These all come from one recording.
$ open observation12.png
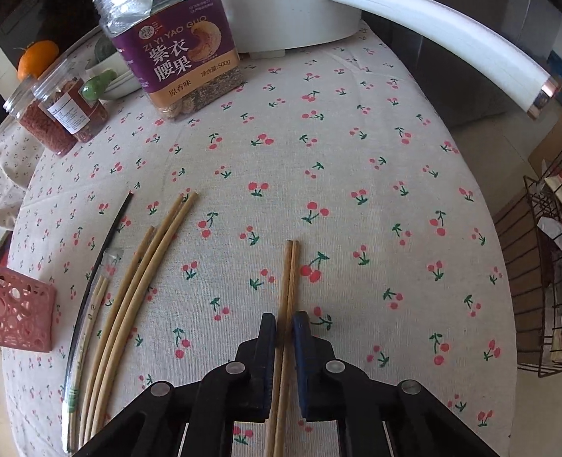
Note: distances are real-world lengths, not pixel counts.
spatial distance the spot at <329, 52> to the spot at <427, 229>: 24 cm.
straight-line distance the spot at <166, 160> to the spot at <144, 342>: 15 cm.
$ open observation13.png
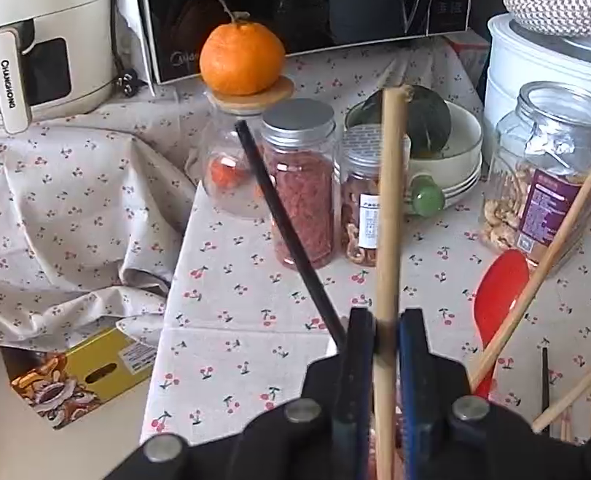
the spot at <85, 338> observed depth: 60 cm.
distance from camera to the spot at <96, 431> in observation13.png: 63 cm.
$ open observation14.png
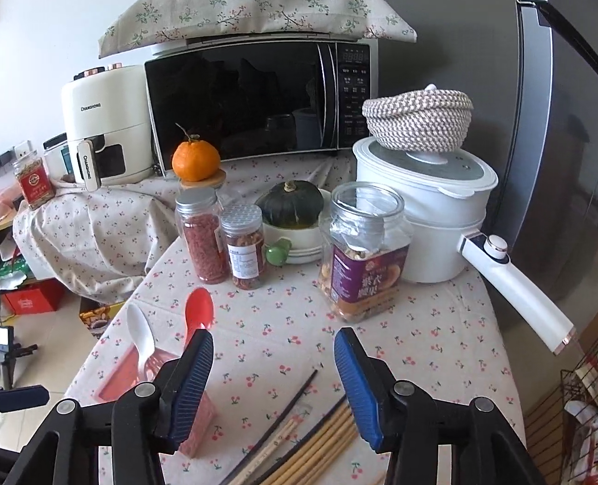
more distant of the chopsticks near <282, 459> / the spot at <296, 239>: The spot at <296, 239>.
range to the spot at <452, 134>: 35 cm.
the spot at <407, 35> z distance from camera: 43 cm.
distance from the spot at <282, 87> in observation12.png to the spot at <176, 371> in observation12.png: 26 cm.
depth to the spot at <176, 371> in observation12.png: 13 cm.
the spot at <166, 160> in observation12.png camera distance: 20 cm.
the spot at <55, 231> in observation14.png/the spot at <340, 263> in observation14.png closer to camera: The spot at <340, 263> in observation14.png.
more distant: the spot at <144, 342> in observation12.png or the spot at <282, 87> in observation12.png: The spot at <282, 87> in observation12.png.
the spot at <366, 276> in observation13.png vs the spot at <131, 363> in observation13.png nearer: The spot at <366, 276> in observation13.png.
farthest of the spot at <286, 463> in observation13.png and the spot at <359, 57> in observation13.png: The spot at <359, 57> in observation13.png.
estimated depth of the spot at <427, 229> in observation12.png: 14 cm.
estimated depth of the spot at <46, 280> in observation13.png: 54 cm.
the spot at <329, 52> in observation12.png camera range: 24 cm.
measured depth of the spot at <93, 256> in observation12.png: 17 cm.
